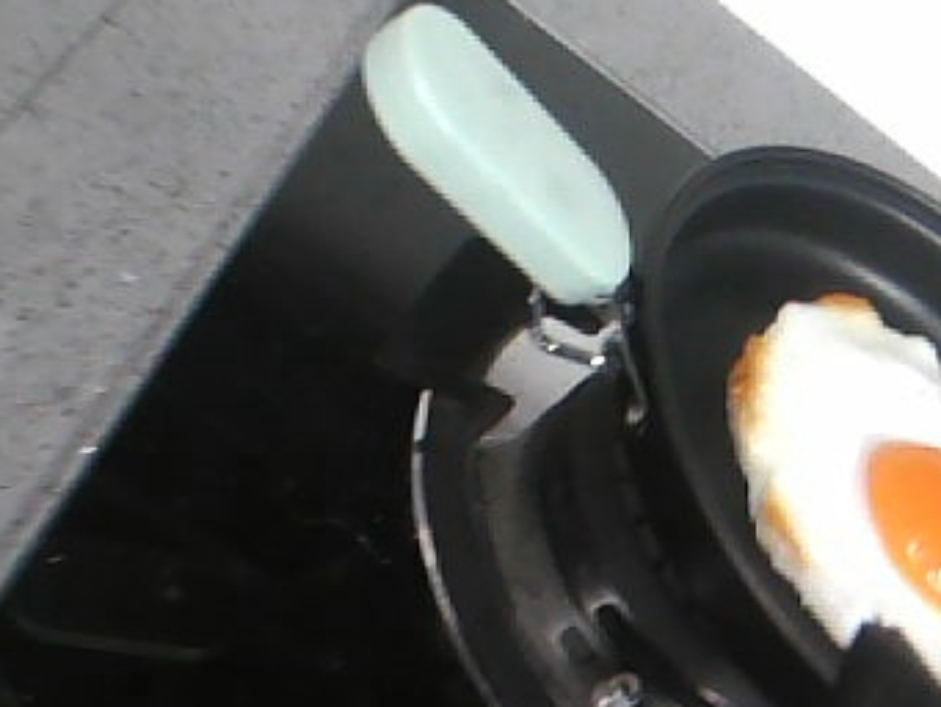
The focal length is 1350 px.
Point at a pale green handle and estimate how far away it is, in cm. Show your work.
Position in the image: (448, 103)
Edges: (376, 34), (622, 280)
Span in pixels = √((622 - 376)² + (280 - 34)²) = 348 px
Real span ≈ 6.2 cm
Depth = focal length · real span / span in pixels = 1350 · 6.2 / 348 = 24.1 cm
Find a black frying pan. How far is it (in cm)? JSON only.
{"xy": [774, 227], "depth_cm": 34.6}
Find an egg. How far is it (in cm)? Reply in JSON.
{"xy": [884, 492], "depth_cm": 30.5}
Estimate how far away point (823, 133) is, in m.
0.54
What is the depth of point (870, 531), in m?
0.30
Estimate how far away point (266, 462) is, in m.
0.31
